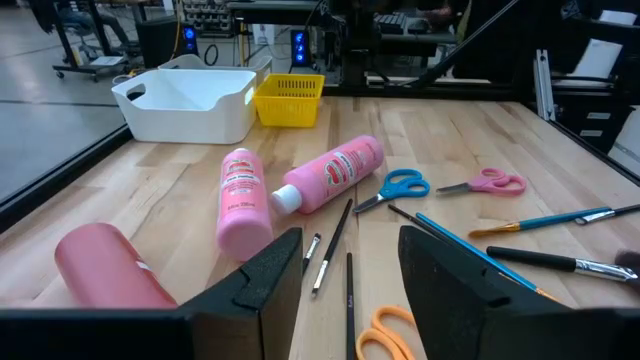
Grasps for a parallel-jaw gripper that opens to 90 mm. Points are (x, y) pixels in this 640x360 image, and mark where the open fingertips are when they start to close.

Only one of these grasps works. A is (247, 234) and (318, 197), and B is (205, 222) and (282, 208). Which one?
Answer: B

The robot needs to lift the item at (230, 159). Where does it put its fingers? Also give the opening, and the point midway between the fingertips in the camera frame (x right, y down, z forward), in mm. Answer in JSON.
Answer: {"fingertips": [[212, 207], [276, 200]], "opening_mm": 65, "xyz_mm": [-80, 21, 335]}

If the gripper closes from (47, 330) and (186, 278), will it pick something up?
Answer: Yes

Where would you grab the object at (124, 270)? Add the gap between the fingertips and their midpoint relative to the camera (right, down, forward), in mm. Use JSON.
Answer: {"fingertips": [[62, 321], [161, 266]], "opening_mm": 69, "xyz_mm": [-154, 81, 240]}

